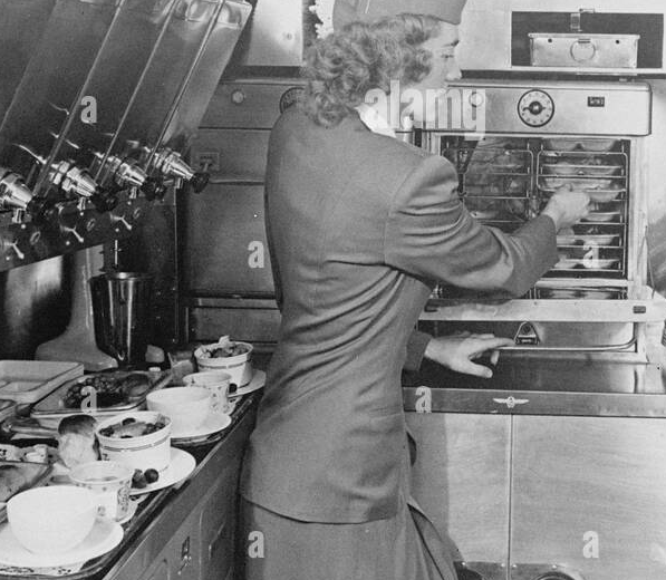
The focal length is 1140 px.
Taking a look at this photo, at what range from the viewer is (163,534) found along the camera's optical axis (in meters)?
2.23

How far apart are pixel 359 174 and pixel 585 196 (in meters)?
0.87

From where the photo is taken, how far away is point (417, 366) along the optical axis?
339 cm

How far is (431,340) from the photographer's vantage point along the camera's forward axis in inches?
134

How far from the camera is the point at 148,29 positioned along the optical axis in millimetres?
2681

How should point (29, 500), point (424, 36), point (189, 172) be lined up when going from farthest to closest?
1. point (189, 172)
2. point (424, 36)
3. point (29, 500)

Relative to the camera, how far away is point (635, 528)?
322 cm

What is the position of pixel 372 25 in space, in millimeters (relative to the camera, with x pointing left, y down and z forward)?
(-84, -579, 2448)

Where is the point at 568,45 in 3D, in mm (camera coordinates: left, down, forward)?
(-737, -765, 3468)

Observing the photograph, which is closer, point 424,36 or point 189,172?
point 424,36

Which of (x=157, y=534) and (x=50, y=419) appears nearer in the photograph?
(x=157, y=534)

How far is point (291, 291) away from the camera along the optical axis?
2522 millimetres

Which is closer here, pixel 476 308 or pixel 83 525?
pixel 83 525

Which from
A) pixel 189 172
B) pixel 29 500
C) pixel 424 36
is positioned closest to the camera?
pixel 29 500

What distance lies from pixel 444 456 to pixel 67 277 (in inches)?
50.6

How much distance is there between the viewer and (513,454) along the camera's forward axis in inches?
128

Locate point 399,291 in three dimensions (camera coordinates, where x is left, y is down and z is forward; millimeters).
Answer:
(-148, 2, 2505)

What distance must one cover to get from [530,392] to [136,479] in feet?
4.31

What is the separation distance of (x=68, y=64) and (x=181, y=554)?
1.03 m

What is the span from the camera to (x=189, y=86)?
124 inches

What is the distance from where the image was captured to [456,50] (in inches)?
141

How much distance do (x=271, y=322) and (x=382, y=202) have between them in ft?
4.24
